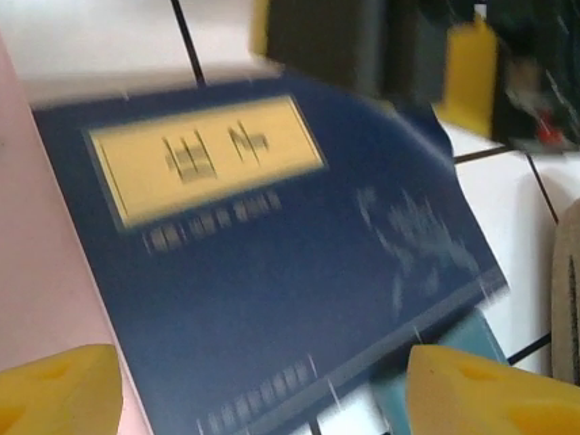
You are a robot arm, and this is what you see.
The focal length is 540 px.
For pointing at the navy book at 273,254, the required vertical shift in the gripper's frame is down.
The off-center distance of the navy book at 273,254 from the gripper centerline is 0.004 meters to the right.
